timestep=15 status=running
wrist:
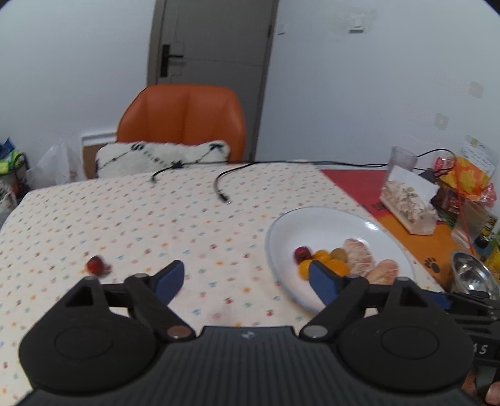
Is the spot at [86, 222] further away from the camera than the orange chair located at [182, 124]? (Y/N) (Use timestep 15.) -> N
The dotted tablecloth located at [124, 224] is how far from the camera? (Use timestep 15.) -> approx. 318 mm
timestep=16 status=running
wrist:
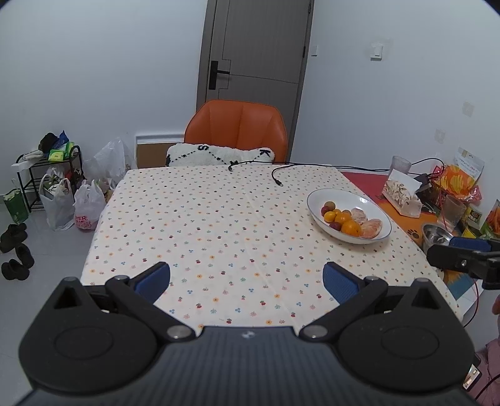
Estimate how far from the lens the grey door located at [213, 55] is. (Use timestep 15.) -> approx. 1375 mm
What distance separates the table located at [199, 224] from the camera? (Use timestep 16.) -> approx. 455 mm
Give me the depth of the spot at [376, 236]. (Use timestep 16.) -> approx. 462 mm
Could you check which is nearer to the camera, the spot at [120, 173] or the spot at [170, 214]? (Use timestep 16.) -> the spot at [170, 214]
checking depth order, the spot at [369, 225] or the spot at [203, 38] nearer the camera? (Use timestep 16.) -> the spot at [369, 225]
